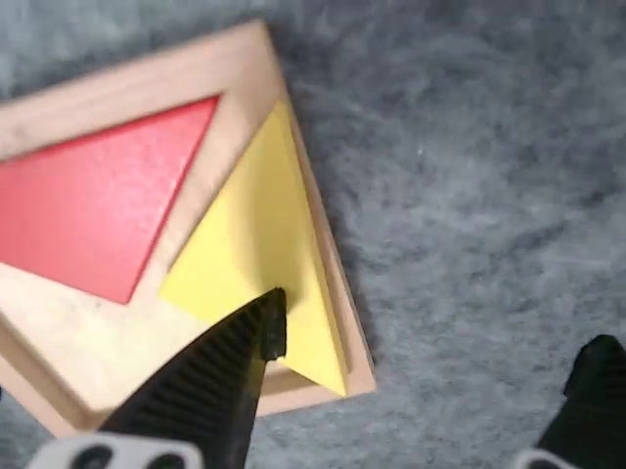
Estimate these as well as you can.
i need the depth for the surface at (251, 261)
It's roughly 12.3 cm from the lens.
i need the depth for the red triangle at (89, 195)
It's roughly 11.1 cm from the lens.
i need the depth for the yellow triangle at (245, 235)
It's roughly 11.8 cm from the lens.
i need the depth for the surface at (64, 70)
It's roughly 10.4 cm from the lens.
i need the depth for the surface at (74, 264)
It's roughly 12.2 cm from the lens.
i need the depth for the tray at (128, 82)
It's roughly 9.7 cm from the lens.
